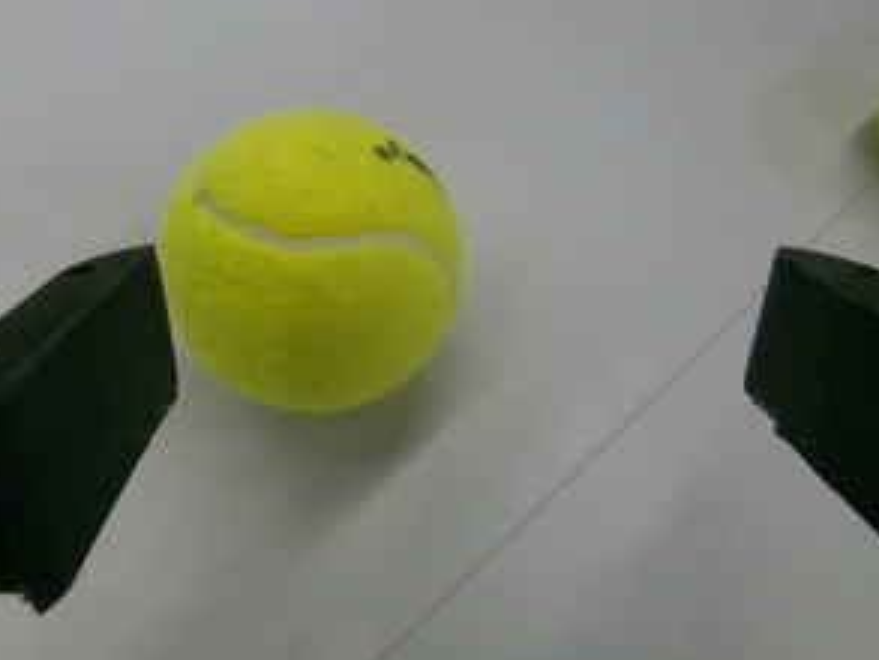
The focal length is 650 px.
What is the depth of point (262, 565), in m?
0.148
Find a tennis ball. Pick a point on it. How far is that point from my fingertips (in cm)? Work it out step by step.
Where the fingertips would meet: pixel (448, 305), depth ≈ 10.8 cm
Tennis ball: pixel (307, 247), depth ≈ 11.5 cm
Ahead = object depth - fingertip depth = 11.5 - 10.8 = 0.7 cm
Right of the fingertips ≈ -2.5 cm
Down from the fingertips ≈ -1.1 cm
Distance = √(ahead² + right² + down²) = √(0.7² + (-2.5)² + (-1.1)²) = 2.8 cm
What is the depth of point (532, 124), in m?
0.215
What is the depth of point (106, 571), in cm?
14.5
